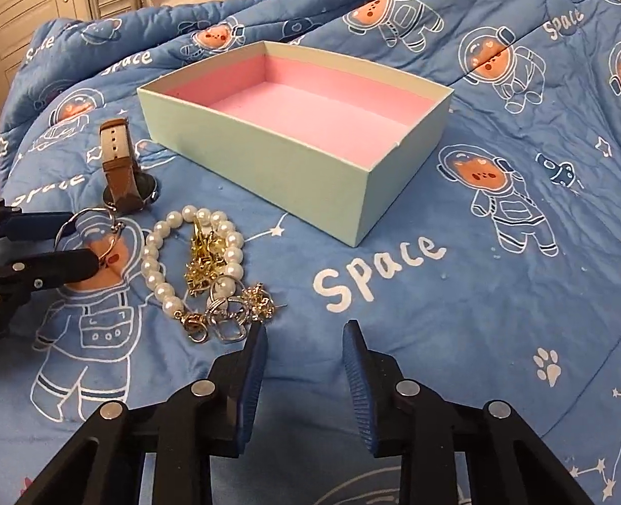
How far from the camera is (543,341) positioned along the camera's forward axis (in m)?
0.124

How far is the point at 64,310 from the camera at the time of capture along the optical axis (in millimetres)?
124

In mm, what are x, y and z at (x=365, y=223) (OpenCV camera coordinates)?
(27, -14, 152)

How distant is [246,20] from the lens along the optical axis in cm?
30.2

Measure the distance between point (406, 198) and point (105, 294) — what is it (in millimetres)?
182

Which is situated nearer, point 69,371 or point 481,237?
point 69,371

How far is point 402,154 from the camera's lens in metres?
0.151

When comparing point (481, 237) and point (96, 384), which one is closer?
point (96, 384)

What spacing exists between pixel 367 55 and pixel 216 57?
0.573ft

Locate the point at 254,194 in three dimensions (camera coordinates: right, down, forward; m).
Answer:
(-0.034, -0.035, 0.184)

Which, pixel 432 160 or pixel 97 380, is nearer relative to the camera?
pixel 97 380

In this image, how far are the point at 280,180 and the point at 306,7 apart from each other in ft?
0.961

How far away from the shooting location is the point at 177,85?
0.219 m

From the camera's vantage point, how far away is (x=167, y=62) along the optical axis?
0.990 ft

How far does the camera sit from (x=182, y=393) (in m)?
0.070

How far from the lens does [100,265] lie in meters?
0.143

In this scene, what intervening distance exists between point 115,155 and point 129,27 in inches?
11.32

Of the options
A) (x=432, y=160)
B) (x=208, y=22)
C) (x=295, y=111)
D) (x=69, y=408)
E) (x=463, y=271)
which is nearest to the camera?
(x=69, y=408)

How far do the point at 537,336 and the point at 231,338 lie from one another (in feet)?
0.498

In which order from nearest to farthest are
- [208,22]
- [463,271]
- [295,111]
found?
1. [463,271]
2. [295,111]
3. [208,22]

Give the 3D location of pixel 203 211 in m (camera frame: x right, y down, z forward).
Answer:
(-0.060, -0.023, 0.166)

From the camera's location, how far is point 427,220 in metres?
0.174

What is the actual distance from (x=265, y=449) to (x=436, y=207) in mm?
161
